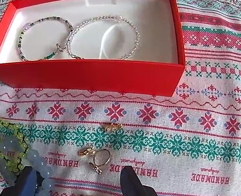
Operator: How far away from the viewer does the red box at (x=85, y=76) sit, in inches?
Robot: 6.0
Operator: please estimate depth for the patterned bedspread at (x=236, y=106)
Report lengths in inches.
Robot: 6.2
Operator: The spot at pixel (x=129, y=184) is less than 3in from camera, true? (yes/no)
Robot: No
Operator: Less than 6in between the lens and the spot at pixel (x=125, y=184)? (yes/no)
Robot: Yes
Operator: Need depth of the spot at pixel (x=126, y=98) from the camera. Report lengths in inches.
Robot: 6.7
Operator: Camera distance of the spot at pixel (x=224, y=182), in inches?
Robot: 5.4
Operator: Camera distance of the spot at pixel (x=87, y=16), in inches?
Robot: 6.8
